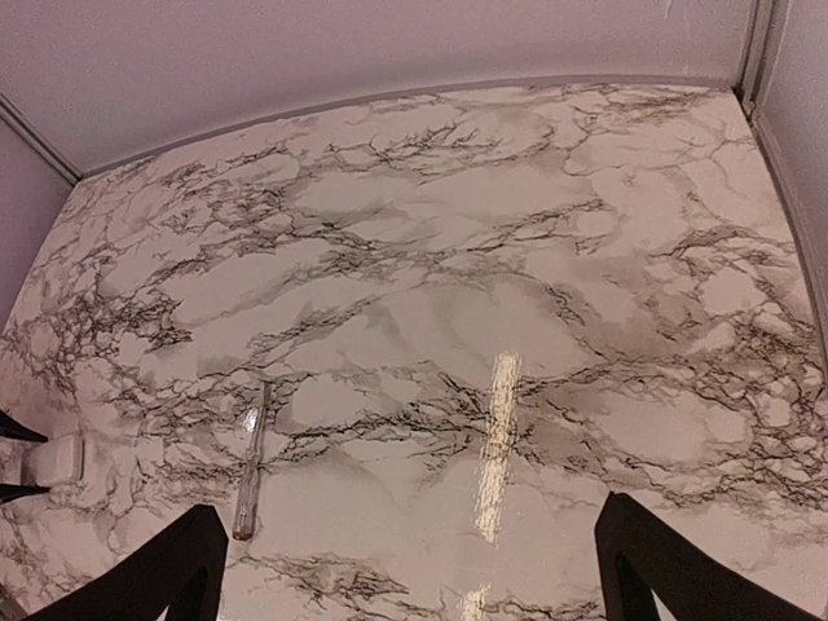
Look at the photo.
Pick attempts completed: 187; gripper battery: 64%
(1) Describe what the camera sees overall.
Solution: The camera looks down at a pale marble-patterned surface with dark veins, bordered by plain panels. A thin clear rod lies on it, and a bright streak of reflected light shows nearby. Dark gripper fingers show at the bottom, and a small pale block sits between two dark prongs at the left edge.
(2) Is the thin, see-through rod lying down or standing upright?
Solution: It is lying down flat on the surface.
(3) Quick one: fingertip distance to the rod at (249, 458)? Round it.
Solution: Approx. 28cm.
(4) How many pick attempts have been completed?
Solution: 187 pick attempts
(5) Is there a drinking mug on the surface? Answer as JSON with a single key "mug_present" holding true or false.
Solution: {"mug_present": false}
